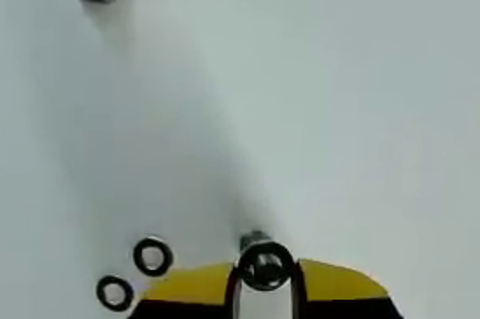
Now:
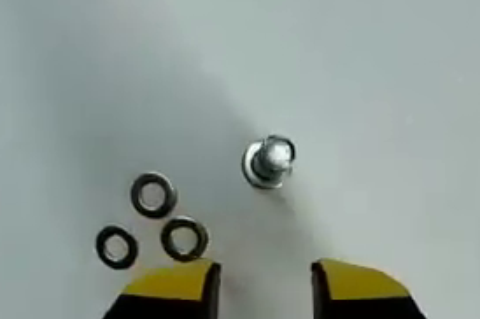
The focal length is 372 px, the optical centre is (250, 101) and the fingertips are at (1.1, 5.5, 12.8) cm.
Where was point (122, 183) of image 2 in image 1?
[125, 238]
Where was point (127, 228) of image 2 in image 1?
[125, 280]
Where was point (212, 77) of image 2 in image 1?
[230, 147]
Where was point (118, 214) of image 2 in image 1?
[118, 268]
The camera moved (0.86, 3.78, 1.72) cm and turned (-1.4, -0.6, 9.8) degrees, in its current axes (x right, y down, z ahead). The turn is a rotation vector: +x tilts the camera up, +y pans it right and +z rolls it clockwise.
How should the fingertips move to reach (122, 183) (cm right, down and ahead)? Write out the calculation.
Match in image 1: (125, 238)
Lens distortion: too large to triangulate
Depth: about 14.8 cm
Right of the camera: about -5.4 cm
Down from the camera: about 3.5 cm
Offset = (right, down, depth) - fingertips = (-5.4, 3.5, 14.8) - (1.1, 5.5, 12.8) = (-6.5, -2.0, 2.0) cm
Is that point where the fingertips would close? no
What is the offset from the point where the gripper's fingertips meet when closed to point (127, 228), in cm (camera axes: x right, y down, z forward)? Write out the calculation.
Match in image 1: (125, 280)
Lens distortion: too large to triangulate
Depth: about 14.4 cm
Right of the camera: about -5.2 cm
Down from the camera: about 5.4 cm
Offset = (right, down, depth) - fingertips = (-5.2, 5.4, 14.4) - (1.1, 5.5, 12.8) = (-6.3, -0.1, 1.6) cm
Is that point where the fingertips would close? no
